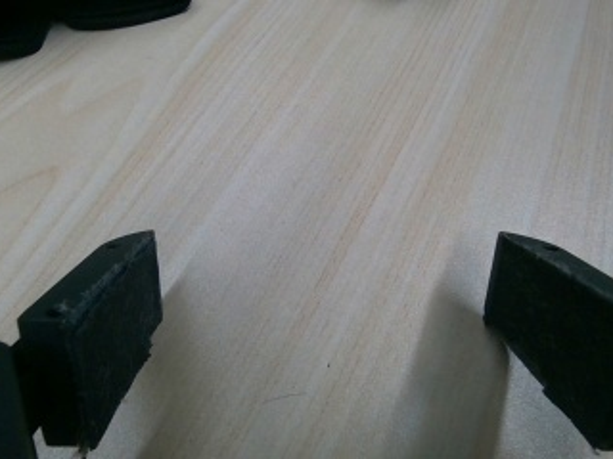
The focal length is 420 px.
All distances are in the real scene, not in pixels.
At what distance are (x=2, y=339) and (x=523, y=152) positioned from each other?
0.509ft

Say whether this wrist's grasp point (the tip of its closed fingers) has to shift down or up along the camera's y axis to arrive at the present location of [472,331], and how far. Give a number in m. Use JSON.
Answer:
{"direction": "down", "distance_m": 0.018}

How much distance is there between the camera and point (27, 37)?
0.139 metres

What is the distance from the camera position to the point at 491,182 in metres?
0.127

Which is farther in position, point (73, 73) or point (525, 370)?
point (73, 73)

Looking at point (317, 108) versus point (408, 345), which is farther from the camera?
point (317, 108)

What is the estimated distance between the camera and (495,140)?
0.440ft

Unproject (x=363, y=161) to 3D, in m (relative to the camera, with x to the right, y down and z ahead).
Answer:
(0.017, -0.021, 0.128)

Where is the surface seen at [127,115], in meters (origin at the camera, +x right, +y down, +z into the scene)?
(-0.058, -0.037, 0.132)

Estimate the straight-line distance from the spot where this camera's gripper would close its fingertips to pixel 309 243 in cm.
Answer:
0.5

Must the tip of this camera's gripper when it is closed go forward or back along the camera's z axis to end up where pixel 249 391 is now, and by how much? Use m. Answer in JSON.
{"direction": "back", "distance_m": 0.018}

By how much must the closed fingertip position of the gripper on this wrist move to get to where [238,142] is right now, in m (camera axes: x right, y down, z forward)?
(-0.026, -0.035, 0.015)

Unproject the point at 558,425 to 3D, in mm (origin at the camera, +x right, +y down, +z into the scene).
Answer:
(57, 45, 97)

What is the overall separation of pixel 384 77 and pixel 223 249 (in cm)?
8.3

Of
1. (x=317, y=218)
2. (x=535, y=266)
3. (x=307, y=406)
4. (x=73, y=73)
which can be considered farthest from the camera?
(x=73, y=73)

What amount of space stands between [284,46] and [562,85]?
9.8 cm

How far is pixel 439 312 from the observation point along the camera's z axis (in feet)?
0.352

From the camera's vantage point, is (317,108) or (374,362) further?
(317,108)

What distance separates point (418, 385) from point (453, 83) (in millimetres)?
102

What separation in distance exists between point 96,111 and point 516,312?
132mm

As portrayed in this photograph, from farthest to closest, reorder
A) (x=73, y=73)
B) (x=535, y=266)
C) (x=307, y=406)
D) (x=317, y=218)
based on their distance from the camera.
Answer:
(x=73, y=73)
(x=317, y=218)
(x=307, y=406)
(x=535, y=266)

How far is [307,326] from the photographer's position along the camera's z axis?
0.104m

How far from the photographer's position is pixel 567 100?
14.4 centimetres

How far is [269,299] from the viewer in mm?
107

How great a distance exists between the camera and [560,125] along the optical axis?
13.8 centimetres

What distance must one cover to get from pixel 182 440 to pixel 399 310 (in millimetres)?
60

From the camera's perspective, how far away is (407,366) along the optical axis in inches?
3.97
